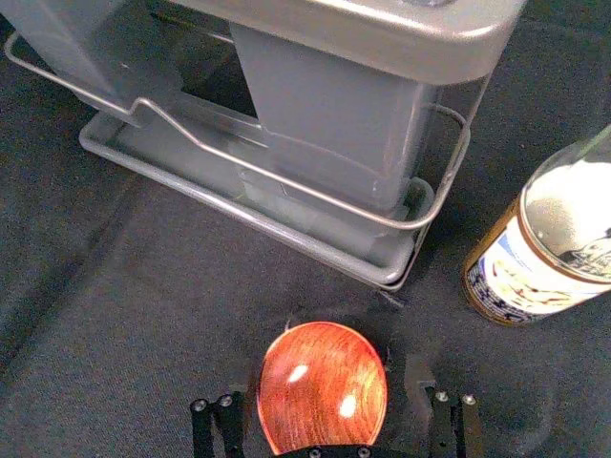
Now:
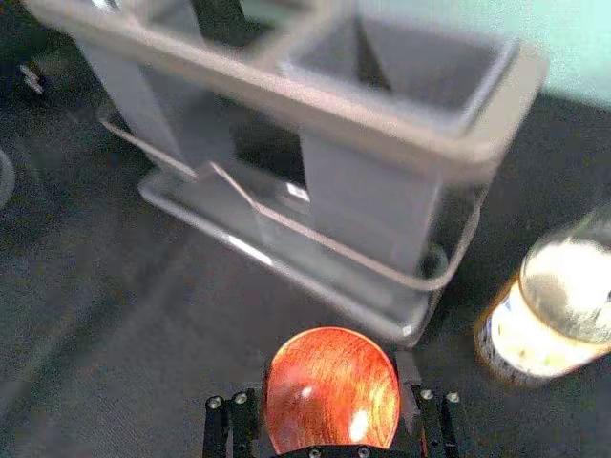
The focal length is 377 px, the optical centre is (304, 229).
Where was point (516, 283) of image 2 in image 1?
[515, 216]
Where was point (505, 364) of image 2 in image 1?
[500, 302]
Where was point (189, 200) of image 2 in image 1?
[138, 148]
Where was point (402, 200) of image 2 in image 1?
[372, 121]
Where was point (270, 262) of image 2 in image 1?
[235, 211]
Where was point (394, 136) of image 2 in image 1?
[349, 20]
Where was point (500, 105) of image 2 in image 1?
out of view
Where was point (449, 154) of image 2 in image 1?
[428, 37]
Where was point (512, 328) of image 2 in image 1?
[509, 267]
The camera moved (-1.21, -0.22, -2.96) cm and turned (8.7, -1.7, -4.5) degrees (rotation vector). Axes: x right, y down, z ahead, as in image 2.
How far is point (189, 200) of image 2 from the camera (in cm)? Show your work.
In image 1: (138, 148)
Lens distortion: small
Without the rotation = (138, 148) rotated by (-8.7, 1.7, 4.5) degrees = (159, 195)
Shift in x = 159 - 189 = -30 px
Pixels from centre = 159 - 304 = -145 px
Depth = (focal length × move right - pixels from centre × move ahead) / shift = (377 × (-1.21) - (-145) × (-2.96)) / (-30) = (-456.17 - 429.2) / (-30) = -885.37 / (-30) = 29.5 cm
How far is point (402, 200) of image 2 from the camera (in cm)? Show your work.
In image 1: (372, 121)
Lens distortion: small
Without the rotation = (372, 121) rotated by (-8.7, 1.7, 4.5) degrees = (387, 186)
Shift in x = 387 - 402 = -15 px
Pixels from centre = 387 - 304 = 83 px
Depth = (focal length × move right - pixels from centre × move ahead) / shift = (377 × (-1.21) - 83 × (-2.96)) / (-15) = (-456.17 - (-245.68)) / (-15) = -210.49 / (-15) = 14.0 cm
